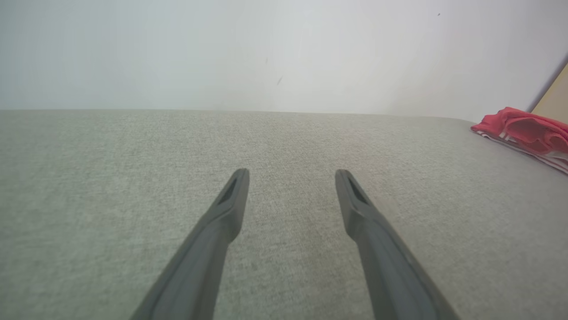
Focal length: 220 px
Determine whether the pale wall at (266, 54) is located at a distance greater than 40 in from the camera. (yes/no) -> No.
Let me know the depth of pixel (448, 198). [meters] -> 0.18
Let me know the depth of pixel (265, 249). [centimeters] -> 11
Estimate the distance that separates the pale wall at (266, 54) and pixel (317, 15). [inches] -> 5
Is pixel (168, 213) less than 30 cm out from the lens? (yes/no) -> Yes.
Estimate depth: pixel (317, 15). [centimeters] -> 42
